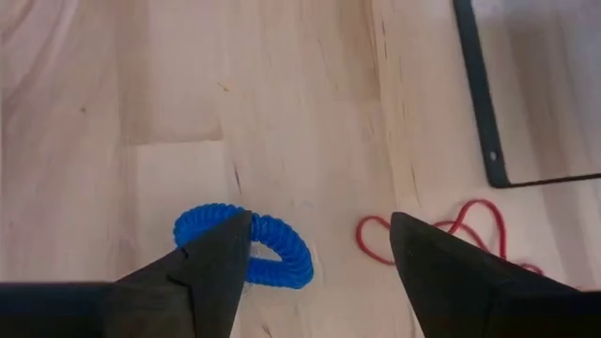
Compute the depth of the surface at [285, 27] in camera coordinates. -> 17.1 centimetres
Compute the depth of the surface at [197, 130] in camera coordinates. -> 15.0 centimetres
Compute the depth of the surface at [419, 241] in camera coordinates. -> 8.6 centimetres
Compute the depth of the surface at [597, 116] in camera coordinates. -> 22.6 centimetres
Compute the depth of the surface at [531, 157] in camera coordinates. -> 20.3 centimetres
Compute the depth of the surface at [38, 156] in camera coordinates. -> 13.2 centimetres
